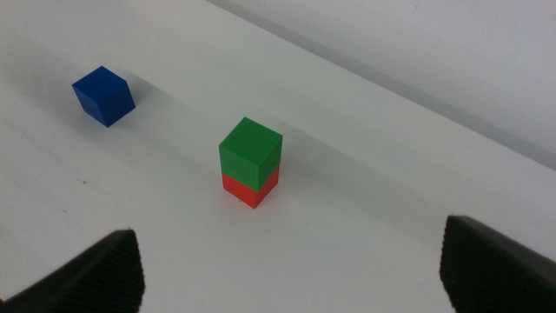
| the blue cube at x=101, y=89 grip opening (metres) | 0.069 |
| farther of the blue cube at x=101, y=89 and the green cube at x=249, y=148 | blue cube |
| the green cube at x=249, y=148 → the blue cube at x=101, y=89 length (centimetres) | 22.9 |
